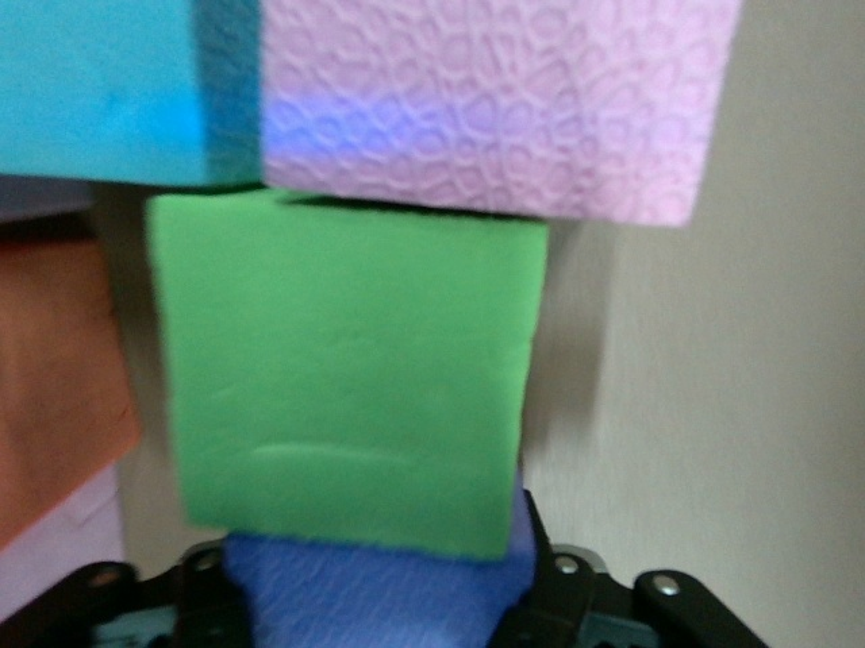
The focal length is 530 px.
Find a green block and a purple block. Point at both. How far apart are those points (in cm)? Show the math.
Green block: at (345, 365), depth ≈ 8.1 cm
Purple block: at (379, 596), depth ≈ 9.1 cm
Gap in the image plane ≈ 4.1 cm
Depth gap = 9.1 - 8.1 = 1.0 cm
Straight-line distance = √(gap in the image plane² + depth gap²) = √(4.1² + 1.0²) = 4.2 cm
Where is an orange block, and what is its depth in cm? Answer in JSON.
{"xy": [54, 365], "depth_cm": 12.7}
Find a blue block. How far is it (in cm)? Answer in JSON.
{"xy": [95, 81], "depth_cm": 7.3}
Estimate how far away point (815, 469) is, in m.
0.147
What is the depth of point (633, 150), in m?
0.065
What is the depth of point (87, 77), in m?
0.073
